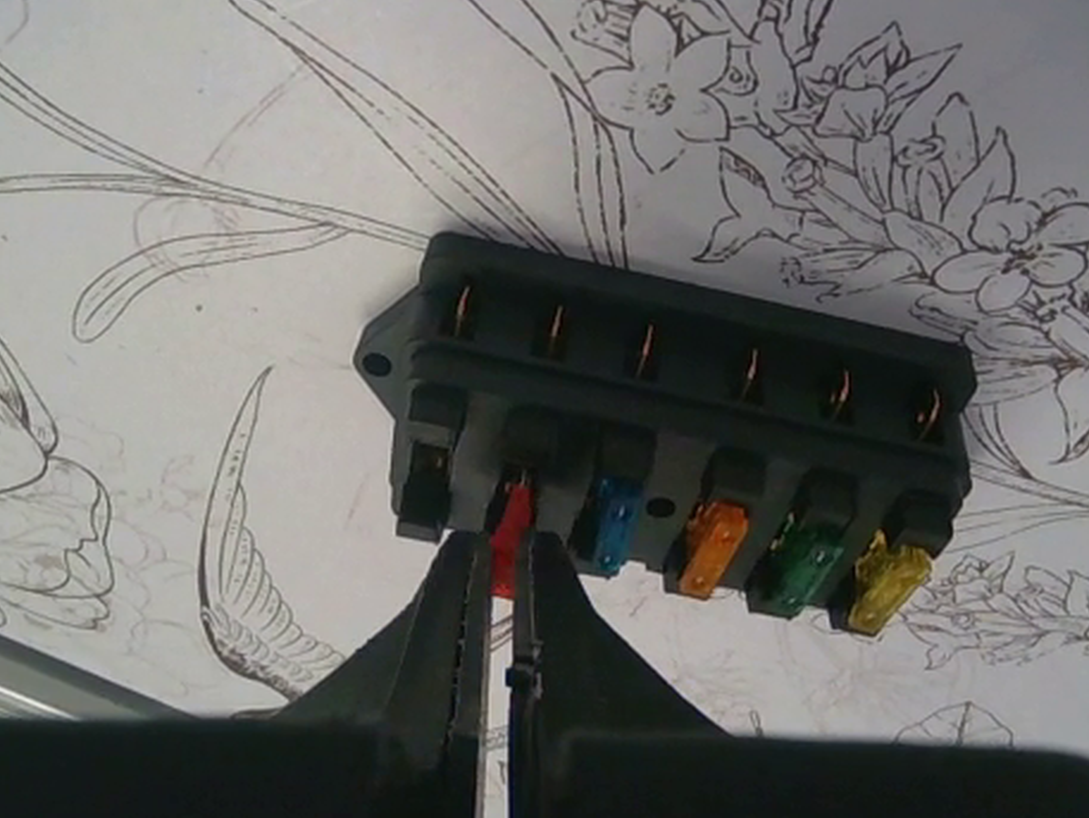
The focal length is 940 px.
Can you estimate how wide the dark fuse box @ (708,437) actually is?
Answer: 4.8 centimetres
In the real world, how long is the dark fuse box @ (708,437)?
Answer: 10.4 centimetres
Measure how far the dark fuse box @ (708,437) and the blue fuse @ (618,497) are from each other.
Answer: 1.7 centimetres
